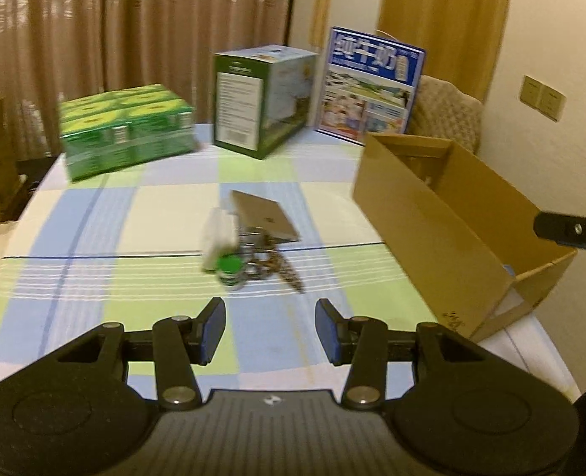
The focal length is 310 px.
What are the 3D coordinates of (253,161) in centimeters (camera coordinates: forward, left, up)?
(61.6, 7.8, 15.4)

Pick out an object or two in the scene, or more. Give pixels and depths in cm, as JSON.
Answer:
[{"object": "blue milk carton", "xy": [371, 87], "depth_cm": 65.8}, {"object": "flat tan card", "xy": [265, 215], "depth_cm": 44.2}, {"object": "green-capped bottle", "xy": [230, 271], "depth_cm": 35.4}, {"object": "cardboard box", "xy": [444, 230], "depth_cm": 34.4}, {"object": "green carton pack", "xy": [126, 131], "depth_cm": 48.5}, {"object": "green-and-white box", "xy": [263, 95], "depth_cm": 53.5}]

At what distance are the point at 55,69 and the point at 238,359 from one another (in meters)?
1.611

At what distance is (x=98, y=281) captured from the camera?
1.110 feet

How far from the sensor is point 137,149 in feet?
1.712

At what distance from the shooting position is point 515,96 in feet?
2.506

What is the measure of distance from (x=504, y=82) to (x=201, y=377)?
1.160m

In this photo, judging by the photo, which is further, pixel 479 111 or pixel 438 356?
pixel 479 111

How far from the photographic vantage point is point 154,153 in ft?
1.804

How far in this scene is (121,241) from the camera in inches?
15.52

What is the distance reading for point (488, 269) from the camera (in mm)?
285

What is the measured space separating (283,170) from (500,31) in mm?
918

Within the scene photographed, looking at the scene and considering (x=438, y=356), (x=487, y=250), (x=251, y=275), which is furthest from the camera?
(x=251, y=275)

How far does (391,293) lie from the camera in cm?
40.2

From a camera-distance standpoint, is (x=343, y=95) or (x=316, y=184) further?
(x=343, y=95)

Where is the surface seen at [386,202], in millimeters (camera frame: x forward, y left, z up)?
(459, -141, 53)

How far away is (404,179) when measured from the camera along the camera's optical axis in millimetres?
408

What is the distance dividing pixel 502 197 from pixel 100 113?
755 mm
